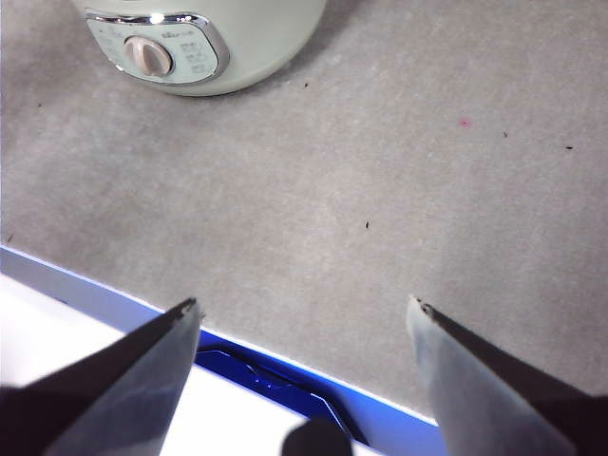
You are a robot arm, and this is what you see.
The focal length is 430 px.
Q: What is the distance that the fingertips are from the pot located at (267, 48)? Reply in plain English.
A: It measures 0.312 m.
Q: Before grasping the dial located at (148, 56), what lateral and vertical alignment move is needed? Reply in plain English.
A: Approximately 0.131 m to the left and 0.075 m up.
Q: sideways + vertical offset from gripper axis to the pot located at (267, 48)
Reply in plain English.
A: To line the gripper up with the pot located at (267, 48) in its own frame, it should move 0.039 m to the left and 0.082 m up.
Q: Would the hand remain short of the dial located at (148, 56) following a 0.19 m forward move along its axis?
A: Yes
